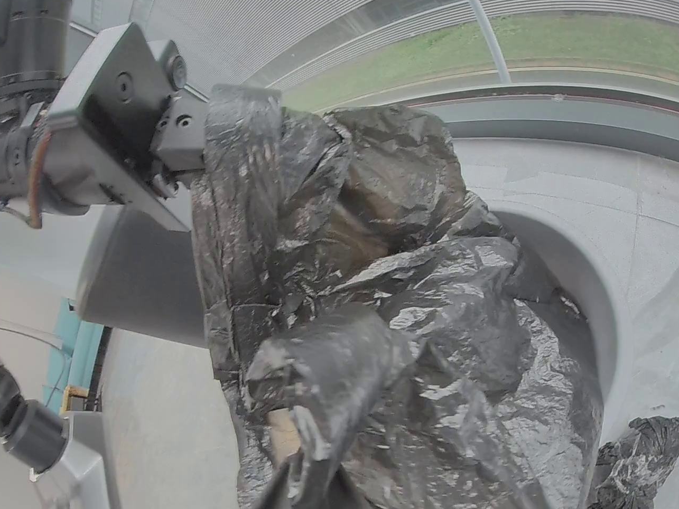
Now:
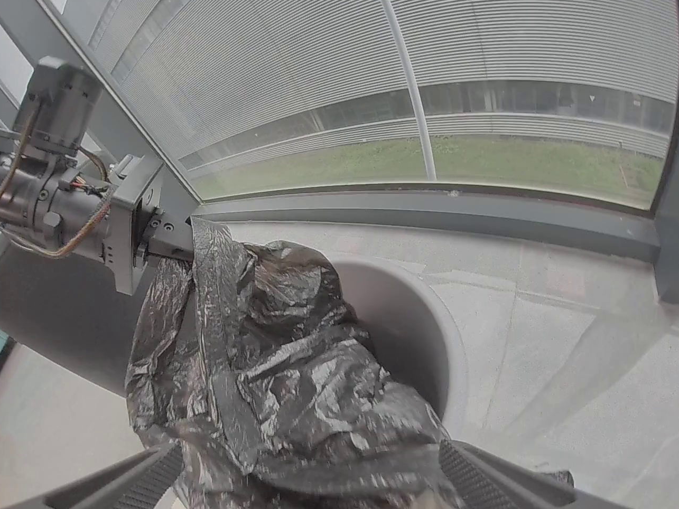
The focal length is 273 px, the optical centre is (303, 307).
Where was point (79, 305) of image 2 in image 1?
[182, 288]
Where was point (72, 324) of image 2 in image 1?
[180, 307]
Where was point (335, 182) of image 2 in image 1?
[390, 85]
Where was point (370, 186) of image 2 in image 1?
[432, 83]
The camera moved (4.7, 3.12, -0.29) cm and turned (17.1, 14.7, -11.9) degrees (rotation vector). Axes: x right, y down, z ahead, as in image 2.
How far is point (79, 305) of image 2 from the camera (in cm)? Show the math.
Same point in image 1: (182, 288)
Lens distortion: too large to triangulate
Depth ≈ 29.8 cm
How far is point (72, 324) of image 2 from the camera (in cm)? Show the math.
Same point in image 1: (180, 307)
Lens distortion: too large to triangulate
Depth ≈ 30.2 cm
